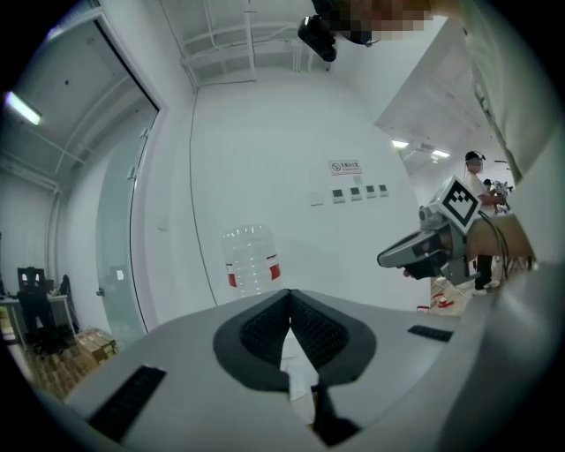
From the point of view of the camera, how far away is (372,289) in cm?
76.2

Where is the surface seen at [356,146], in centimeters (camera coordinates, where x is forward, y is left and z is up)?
(92.7, -59.1, 65.4)

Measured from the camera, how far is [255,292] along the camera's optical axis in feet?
1.711

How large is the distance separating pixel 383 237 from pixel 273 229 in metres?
0.776

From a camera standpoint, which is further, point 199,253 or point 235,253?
point 199,253

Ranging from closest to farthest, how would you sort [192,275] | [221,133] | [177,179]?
[192,275] < [177,179] < [221,133]

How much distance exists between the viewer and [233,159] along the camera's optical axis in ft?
2.779

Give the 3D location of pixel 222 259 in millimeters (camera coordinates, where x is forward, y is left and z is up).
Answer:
(740, 367, -203)

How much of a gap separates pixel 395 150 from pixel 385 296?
1289mm

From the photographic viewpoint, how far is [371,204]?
853 millimetres

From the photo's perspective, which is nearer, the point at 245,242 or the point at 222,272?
the point at 245,242

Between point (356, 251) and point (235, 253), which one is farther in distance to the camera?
point (356, 251)

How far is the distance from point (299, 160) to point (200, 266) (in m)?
0.952

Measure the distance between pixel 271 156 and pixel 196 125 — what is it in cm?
79.7

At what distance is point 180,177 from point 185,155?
7.82 inches

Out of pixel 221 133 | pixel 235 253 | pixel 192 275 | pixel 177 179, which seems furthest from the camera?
pixel 221 133

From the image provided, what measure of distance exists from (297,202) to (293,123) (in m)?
0.699

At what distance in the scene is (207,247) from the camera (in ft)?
2.441

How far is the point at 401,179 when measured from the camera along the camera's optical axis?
90.8 cm

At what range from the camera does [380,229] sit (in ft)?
2.717

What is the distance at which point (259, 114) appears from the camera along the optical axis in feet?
3.056

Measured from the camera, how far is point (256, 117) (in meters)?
0.923

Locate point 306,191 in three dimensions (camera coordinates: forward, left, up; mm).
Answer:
(840, -144, 221)
